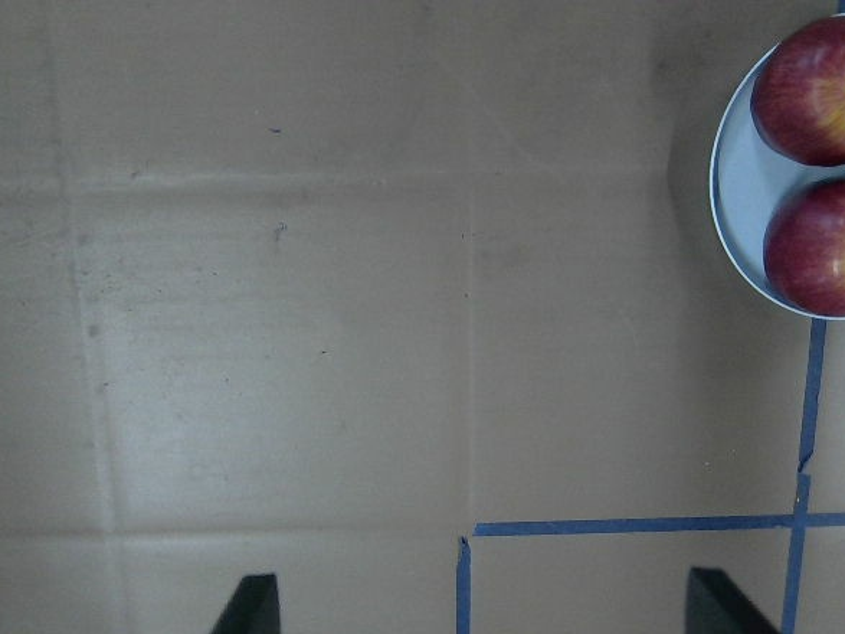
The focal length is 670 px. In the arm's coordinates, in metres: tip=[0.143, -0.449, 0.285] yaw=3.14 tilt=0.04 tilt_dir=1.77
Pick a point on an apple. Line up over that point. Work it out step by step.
Apple: at (827, 231)
Going straight down, the gripper lands at: (445, 377)
Gap right in the picture: about 0.211 m
Gap up in the picture: about 0.089 m
Picture right, in the arm's axes = (cos(yaw), sin(yaw)) = (cos(3.14), sin(3.14)) = (-1.000, 0.002)
Picture up, in the arm's axes = (-sin(yaw), cos(yaw)) = (-0.002, -1.000)
Move = gap right * picture right + gap up * picture up = 0.211 * (-1.000, 0.002) + 0.089 * (-0.002, -1.000) = (-0.211, -0.089) m
Target = tip + move = (0.143, -0.449) + (-0.211, -0.089) = (-0.068, -0.538) m
Distance to move = sqrt((-0.211)^2 + (-0.089)^2) = 0.229 m
Lined up to begin with (within 0.02 m)? 0.229 >= 0.02, so no
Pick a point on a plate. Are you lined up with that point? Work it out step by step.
Plate: at (750, 176)
Going straight down, the gripper lands at: (445, 377)
Gap right in the picture: about 0.193 m
Gap up in the picture: about 0.125 m
Picture right, in the arm's axes = (cos(yaw), sin(yaw)) = (cos(3.14), sin(3.14)) = (-1.000, 0.002)
Picture up, in the arm's axes = (-sin(yaw), cos(yaw)) = (-0.002, -1.000)
Move = gap right * picture right + gap up * picture up = 0.193 * (-1.000, 0.002) + 0.125 * (-0.002, -1.000) = (-0.193, -0.125) m
Target = tip + move = (0.143, -0.449) + (-0.193, -0.125) = (-0.050, -0.574) m
Distance to move = sqrt((-0.193)^2 + (-0.125)^2) = 0.230 m
Lined up (within 0.02 m)? 0.230 >= 0.02, so no
